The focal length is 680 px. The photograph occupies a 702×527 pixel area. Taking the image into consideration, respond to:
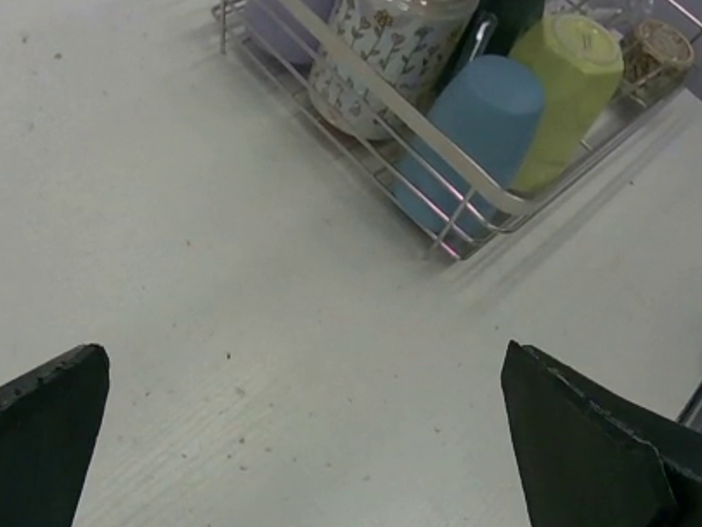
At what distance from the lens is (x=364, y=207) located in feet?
1.642

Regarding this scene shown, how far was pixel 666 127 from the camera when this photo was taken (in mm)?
675

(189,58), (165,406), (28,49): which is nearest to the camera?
(165,406)

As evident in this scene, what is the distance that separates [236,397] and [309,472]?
60 millimetres

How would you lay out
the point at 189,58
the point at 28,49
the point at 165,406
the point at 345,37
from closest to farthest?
the point at 165,406 → the point at 345,37 → the point at 28,49 → the point at 189,58

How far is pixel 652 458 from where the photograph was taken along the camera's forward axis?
0.302ft

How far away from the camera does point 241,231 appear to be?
17.95 inches

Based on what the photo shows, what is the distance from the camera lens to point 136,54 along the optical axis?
0.510 m

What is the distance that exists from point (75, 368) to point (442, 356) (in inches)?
13.67

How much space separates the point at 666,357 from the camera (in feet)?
1.693

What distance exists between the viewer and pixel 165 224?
1.448 feet

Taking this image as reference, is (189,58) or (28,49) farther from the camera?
(189,58)

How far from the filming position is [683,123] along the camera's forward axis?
0.689 meters

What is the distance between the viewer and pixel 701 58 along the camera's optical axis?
734 millimetres

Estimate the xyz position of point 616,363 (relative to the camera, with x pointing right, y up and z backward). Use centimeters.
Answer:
(19.5, -7.3, -49.8)

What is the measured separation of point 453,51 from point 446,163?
0.078 metres

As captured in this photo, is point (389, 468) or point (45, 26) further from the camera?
point (45, 26)

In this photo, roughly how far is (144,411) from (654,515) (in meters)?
0.329

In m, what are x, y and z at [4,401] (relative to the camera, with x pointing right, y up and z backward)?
(-0.055, -0.022, -0.106)

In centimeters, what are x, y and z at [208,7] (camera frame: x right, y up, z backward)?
(-11.9, 21.3, -56.2)

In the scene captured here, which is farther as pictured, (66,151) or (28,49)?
(28,49)

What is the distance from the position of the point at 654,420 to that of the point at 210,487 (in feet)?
0.987

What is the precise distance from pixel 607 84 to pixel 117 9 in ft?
1.219
